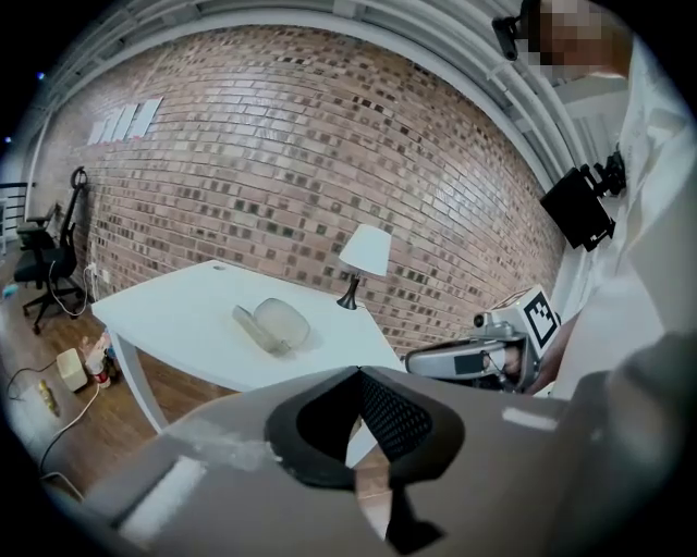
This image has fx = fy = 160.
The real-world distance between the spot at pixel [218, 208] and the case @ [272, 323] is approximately 67.1 cm.
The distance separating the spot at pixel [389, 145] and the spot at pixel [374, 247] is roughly 56.8 cm.
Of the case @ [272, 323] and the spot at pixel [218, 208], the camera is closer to the case @ [272, 323].
